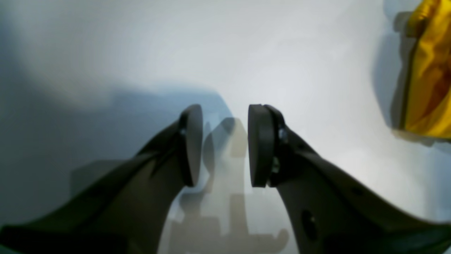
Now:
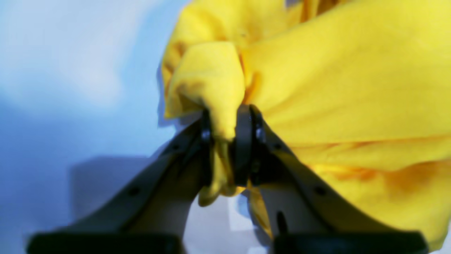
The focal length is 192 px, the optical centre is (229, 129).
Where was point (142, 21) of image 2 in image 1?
out of view
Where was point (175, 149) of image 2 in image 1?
on the gripper
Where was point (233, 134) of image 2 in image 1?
moved
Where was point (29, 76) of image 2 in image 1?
out of view
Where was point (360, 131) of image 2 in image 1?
out of view
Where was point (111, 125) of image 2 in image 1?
out of view
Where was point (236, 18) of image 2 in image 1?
out of view
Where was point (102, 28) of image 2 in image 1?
out of view
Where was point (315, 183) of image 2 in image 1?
on the gripper
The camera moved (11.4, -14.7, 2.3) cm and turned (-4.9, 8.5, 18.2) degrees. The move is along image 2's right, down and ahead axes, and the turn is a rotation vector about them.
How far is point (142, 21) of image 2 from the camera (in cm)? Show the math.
Match in image 1: out of view, so can't triangulate
Depth by eye ≈ 12.8 cm
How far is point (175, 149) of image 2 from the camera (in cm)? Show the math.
Match in image 1: it moves with the camera, so can't triangulate
Depth by eye ≈ 8.4 cm
